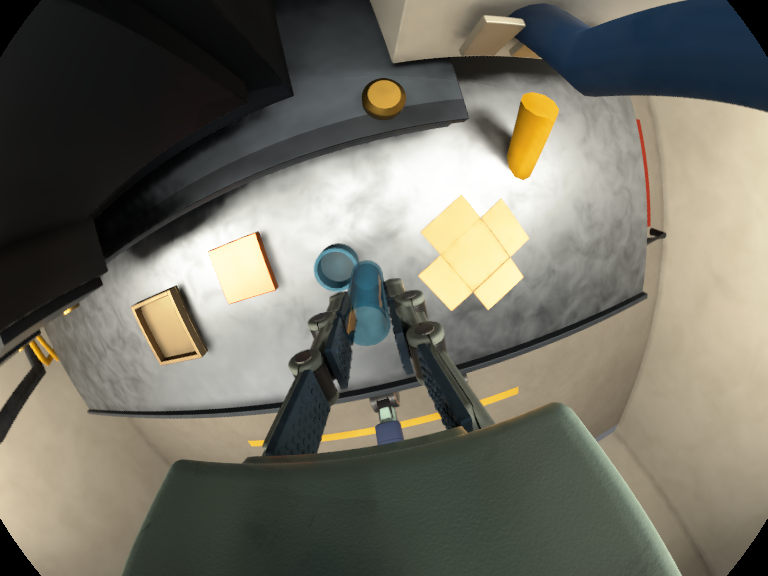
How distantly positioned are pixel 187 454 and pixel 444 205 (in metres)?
2.954

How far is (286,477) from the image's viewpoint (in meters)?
0.039

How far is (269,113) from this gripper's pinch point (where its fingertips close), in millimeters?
279

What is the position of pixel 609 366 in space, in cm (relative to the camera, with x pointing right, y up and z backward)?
(186.7, -65.0, -161.9)

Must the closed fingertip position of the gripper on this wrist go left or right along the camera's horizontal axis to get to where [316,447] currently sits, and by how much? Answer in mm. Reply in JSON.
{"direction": "left", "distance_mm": 17}

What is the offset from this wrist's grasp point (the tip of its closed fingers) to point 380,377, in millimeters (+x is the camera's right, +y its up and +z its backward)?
(2, -156, -333)

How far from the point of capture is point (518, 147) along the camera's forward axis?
0.323 metres

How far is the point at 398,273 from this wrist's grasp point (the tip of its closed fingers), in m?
0.269

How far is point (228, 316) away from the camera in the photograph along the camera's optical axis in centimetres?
44.3

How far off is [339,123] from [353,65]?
0.267ft

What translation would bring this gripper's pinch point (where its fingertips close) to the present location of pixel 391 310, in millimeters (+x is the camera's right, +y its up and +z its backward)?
(13, 5, 31)

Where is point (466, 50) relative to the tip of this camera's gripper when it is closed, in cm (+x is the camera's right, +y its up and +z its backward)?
(8.8, 24.3, -0.9)

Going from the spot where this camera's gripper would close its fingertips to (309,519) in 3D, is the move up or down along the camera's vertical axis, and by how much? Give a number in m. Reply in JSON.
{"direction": "down", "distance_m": 0.020}

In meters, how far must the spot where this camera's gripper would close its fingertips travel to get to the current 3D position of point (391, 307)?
0.031

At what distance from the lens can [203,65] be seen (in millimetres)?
110

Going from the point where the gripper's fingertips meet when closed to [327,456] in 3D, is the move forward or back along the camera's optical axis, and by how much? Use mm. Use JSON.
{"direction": "back", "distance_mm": 120}

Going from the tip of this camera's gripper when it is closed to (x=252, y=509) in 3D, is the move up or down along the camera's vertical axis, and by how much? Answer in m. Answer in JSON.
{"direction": "down", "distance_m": 0.023}

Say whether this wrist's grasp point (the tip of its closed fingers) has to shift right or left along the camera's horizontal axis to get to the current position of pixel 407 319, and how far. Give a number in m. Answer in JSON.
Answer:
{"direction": "right", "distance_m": 0.020}

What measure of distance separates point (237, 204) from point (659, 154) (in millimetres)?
2482

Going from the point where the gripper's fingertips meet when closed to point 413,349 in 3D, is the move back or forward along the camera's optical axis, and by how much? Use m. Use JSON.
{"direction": "back", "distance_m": 0.061}
